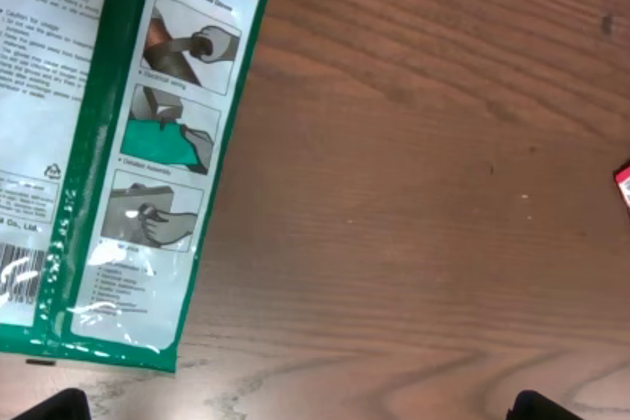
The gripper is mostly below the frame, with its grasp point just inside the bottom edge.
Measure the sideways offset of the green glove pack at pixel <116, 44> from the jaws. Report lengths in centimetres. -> left 9.4
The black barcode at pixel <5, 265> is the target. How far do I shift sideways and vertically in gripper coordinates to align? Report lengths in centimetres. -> left 15.6, down 5.5
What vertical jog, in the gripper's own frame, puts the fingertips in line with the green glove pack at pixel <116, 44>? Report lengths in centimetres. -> up 5.2
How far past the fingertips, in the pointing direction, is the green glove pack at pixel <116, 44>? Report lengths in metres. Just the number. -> 0.208
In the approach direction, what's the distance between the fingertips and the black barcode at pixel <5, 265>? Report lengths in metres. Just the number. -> 0.161
